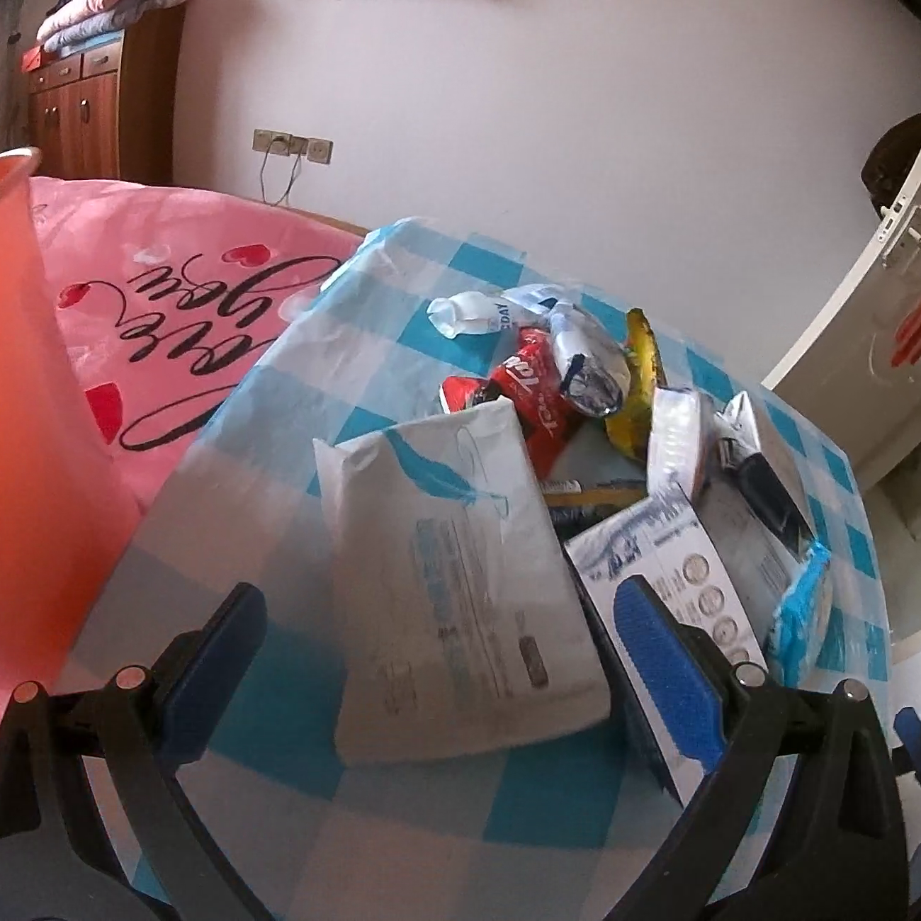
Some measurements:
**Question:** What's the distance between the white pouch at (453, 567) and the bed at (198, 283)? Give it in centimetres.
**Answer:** 41.9 centimetres

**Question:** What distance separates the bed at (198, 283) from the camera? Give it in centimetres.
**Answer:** 38.5 centimetres

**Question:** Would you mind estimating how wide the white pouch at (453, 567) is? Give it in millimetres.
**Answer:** 88 millimetres

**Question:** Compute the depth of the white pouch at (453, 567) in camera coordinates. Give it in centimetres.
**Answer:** 15.5 centimetres

